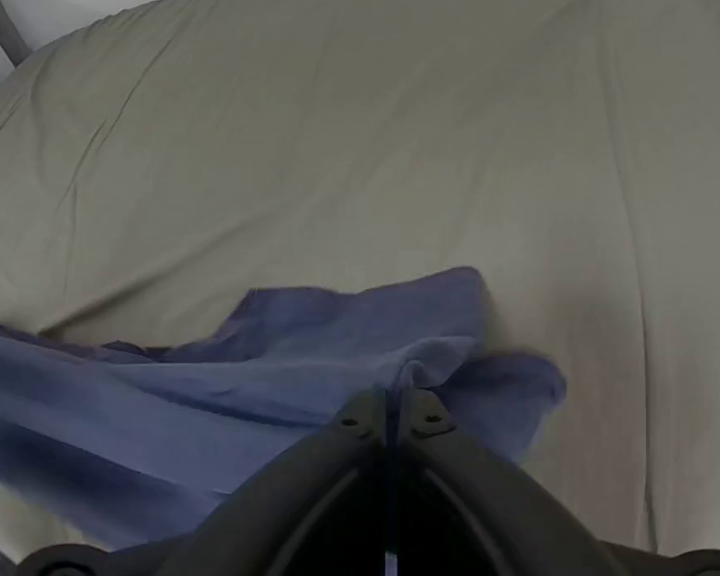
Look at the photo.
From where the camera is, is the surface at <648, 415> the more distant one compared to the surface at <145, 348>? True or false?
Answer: False.
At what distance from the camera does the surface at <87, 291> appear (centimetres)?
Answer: 40.3
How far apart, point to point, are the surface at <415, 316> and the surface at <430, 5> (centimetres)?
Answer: 44.5
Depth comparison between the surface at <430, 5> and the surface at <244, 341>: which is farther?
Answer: surface at <430, 5>
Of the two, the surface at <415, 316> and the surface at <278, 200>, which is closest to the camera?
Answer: surface at <415, 316>
